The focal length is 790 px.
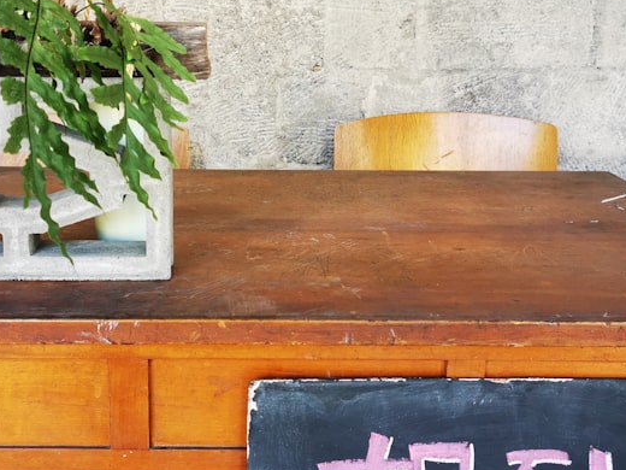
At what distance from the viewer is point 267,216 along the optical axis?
4.29ft

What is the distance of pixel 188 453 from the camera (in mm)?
923

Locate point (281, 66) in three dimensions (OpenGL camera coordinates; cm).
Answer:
(-10, 49, -231)

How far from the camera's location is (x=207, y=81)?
2.29m

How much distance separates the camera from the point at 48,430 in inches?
35.2

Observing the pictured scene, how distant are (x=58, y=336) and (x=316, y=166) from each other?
5.41 feet

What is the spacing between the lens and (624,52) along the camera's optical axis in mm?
2419

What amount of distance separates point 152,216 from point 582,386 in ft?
1.75

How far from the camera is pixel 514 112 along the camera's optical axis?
7.97ft

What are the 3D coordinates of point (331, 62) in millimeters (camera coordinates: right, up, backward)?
(52, 507, -2324)

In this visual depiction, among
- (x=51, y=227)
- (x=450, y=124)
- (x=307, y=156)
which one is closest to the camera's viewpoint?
(x=51, y=227)

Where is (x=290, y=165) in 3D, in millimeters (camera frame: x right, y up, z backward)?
(-70, 211, -2402)

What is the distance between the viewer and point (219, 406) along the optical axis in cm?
92

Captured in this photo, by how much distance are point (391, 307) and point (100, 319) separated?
324 millimetres

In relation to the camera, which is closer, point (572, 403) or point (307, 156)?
point (572, 403)

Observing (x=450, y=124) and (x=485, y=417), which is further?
(x=450, y=124)

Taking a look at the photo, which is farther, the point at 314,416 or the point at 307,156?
the point at 307,156

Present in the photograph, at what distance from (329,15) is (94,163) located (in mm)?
1511

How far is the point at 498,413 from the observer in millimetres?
948

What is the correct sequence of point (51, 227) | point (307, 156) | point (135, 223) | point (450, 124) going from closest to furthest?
point (51, 227)
point (135, 223)
point (450, 124)
point (307, 156)

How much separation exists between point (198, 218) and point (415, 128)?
908 mm

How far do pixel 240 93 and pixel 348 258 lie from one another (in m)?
1.34

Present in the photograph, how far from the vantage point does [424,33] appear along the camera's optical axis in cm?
234
